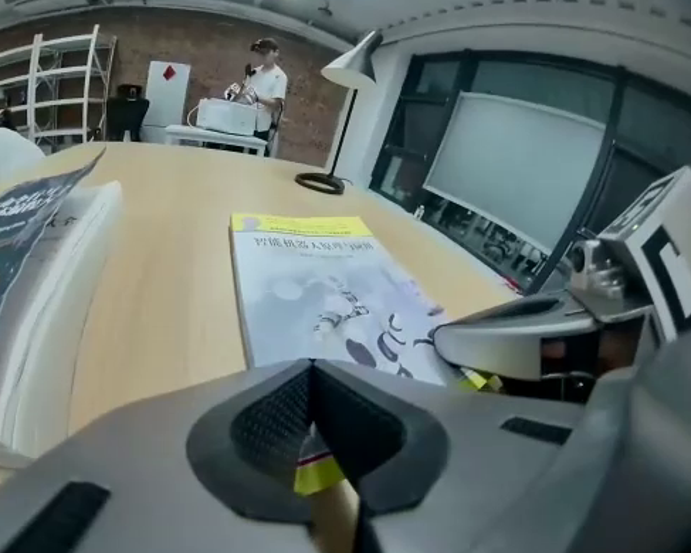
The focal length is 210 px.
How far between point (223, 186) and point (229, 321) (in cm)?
32.6

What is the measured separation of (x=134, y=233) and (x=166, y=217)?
0.052 m

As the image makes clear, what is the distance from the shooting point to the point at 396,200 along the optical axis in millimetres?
2939

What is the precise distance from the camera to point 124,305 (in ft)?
0.331

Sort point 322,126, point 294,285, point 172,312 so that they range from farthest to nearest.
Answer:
point 322,126, point 294,285, point 172,312

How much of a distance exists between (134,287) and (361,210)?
0.455 metres

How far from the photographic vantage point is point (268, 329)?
138 millimetres

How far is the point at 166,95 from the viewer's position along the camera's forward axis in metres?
1.473

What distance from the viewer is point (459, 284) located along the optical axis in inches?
13.07

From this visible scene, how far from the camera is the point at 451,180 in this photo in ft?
7.125

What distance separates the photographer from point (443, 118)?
1.998m

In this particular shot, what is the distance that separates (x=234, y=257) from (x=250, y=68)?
92.45 inches

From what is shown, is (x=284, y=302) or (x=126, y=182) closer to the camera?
(x=284, y=302)

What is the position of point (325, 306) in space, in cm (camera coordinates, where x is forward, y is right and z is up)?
(16.9, -1.5, -2.4)

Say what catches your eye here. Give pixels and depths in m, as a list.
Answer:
- white book (324, 294): 0.180 m

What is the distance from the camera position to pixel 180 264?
154 mm

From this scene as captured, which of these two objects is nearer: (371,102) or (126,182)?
(126,182)

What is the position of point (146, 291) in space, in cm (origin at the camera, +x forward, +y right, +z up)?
(11.9, -14.6, -1.5)
